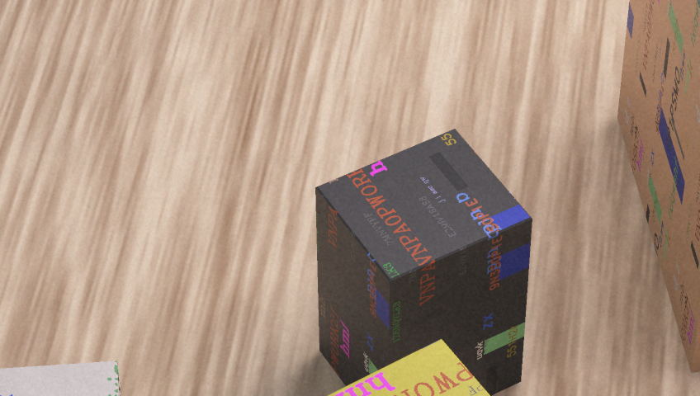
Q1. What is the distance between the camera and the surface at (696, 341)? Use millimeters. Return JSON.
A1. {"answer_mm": 1178}

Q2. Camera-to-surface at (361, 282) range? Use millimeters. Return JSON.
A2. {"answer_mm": 1114}

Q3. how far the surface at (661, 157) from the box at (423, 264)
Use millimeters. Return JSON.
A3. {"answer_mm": 183}

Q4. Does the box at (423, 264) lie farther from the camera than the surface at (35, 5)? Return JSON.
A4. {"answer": false}

